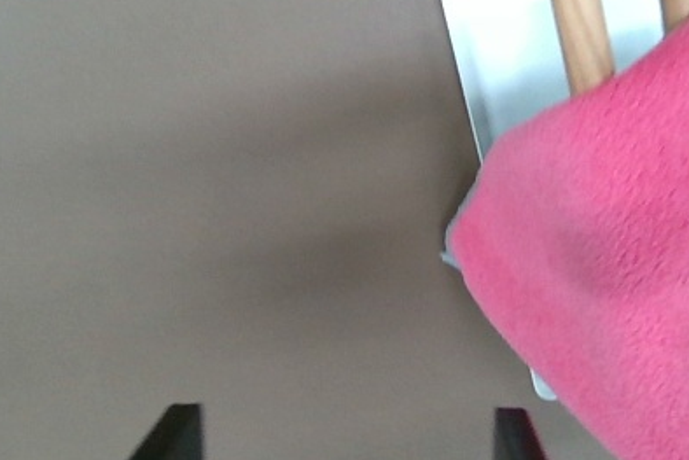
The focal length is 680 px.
### Sideways and up-down adjustment to point the claw at the towel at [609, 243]?
(A) 7.9 centimeters to the left; 3.6 centimeters up (B) 7.9 centimeters to the right; 3.6 centimeters up (C) 7.9 centimeters to the right; 3.6 centimeters down (D) 7.9 centimeters to the left; 3.6 centimeters down
B

### How far away does the towel sit from the point where this was shot?
(A) 3.9 centimeters (B) 21.5 centimeters (C) 12.1 centimeters (D) 6.8 centimeters
B

